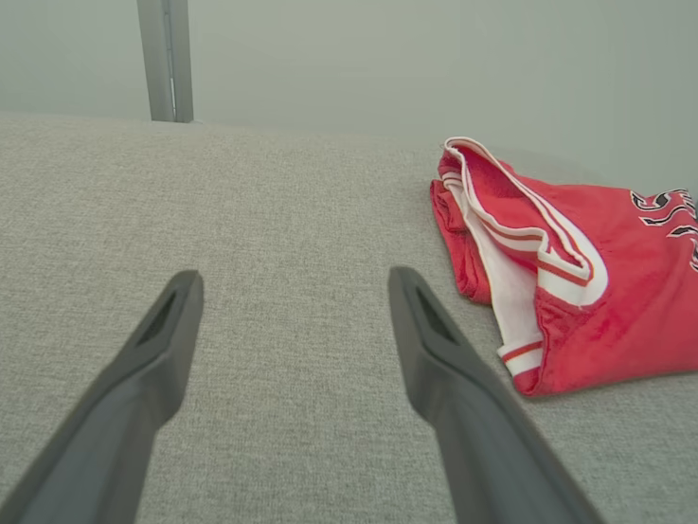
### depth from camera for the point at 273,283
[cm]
26.1 cm.

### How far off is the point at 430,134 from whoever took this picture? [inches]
32.3 in.

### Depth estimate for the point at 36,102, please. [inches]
27.7 in.

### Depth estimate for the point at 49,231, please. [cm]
26.3 cm.

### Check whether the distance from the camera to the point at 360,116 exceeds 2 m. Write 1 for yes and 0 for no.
0

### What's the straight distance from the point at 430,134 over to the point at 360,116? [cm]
12.5 cm.

